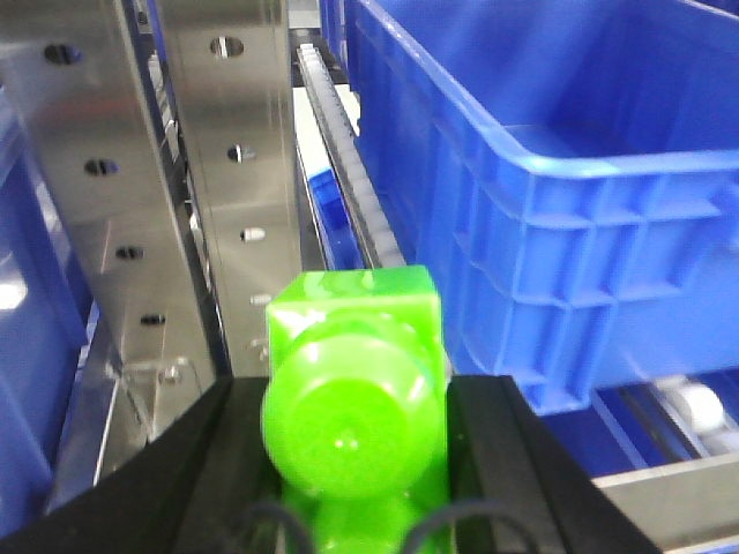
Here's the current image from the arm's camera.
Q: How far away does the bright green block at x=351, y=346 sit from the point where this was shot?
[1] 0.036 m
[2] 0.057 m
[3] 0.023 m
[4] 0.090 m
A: 4
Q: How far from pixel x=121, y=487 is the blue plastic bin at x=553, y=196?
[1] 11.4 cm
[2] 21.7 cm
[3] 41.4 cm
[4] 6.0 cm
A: 2
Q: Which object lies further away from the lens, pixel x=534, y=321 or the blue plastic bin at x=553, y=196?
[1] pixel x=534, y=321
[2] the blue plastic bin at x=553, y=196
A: 1
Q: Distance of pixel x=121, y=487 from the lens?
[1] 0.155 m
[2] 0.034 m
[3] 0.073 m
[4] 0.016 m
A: 3
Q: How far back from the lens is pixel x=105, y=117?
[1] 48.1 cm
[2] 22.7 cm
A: 2
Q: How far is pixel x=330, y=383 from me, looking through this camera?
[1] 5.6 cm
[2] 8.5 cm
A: 2
